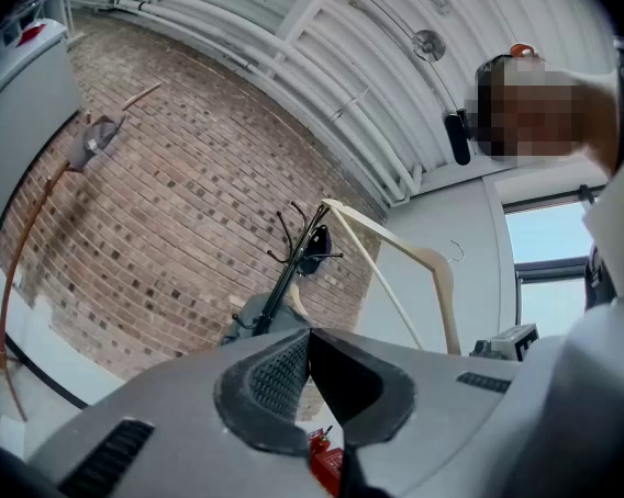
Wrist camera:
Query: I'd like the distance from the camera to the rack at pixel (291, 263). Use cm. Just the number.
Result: 75.7
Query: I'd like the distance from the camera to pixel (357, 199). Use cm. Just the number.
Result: 152.3
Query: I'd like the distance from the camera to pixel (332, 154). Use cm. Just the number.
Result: 139.2
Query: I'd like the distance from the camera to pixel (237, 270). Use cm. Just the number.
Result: 88.5
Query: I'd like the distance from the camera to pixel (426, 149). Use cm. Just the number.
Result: 128.4
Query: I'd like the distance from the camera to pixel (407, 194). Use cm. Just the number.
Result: 146.5
